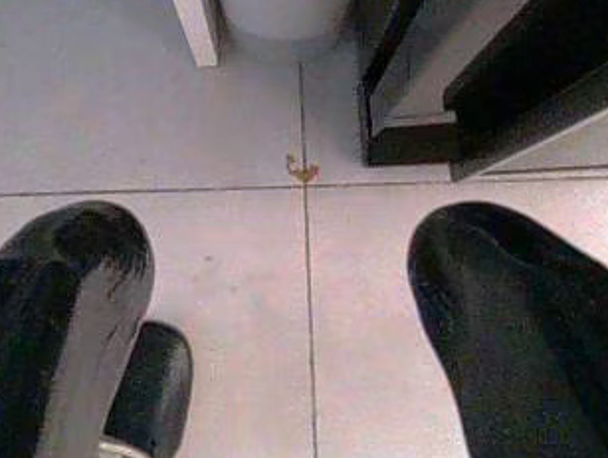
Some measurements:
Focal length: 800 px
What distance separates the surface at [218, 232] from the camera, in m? Somewhere near 0.673 m.
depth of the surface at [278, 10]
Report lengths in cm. 54.4 cm from the camera.
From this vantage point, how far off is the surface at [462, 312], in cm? It's about 9.8 cm away.
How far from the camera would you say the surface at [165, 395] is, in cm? 61.3 cm from the camera.
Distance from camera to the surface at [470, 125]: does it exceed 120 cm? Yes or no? no
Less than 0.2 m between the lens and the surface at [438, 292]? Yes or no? yes
